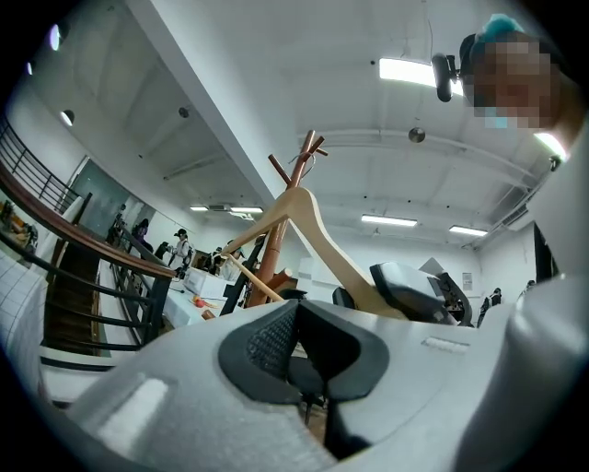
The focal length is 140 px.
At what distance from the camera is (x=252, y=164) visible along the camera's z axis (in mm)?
1264

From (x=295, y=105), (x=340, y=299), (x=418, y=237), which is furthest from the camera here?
(x=418, y=237)

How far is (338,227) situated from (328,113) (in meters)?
2.901

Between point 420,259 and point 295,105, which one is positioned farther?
point 420,259

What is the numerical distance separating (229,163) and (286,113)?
6.370 ft

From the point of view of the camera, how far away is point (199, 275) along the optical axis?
1299 millimetres

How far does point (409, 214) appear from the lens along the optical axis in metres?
2.922

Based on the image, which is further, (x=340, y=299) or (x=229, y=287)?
(x=229, y=287)

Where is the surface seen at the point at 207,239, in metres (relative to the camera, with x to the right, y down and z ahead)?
(-3.806, 0.247, 5.353)

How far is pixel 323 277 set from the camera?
3.823m

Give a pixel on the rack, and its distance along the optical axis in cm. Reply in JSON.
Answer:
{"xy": [273, 248], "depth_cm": 28.0}

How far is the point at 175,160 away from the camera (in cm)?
311.6

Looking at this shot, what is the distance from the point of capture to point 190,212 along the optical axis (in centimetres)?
537.6

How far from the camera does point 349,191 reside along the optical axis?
3.022 m

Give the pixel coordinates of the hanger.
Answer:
(313, 227)

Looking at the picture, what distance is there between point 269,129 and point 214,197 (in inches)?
160.54

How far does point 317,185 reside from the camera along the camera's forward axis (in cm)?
314.1

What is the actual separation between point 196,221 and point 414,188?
781.5cm

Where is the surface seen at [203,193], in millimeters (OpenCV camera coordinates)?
(-3371, -1466, 4411)
